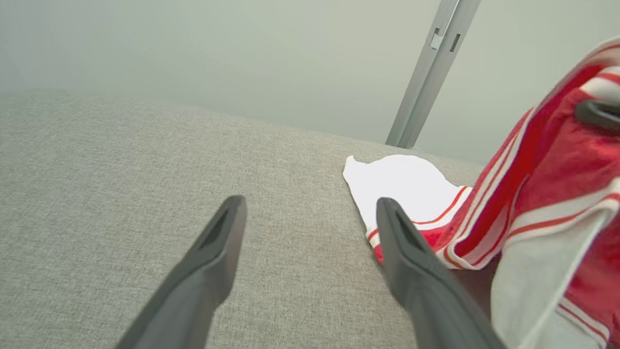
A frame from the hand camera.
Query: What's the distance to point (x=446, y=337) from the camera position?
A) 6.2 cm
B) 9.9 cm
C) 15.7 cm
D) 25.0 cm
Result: A) 6.2 cm
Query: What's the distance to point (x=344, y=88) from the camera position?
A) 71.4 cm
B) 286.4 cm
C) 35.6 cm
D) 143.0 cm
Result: A) 71.4 cm
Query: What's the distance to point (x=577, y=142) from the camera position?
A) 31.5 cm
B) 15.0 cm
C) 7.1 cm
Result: B) 15.0 cm
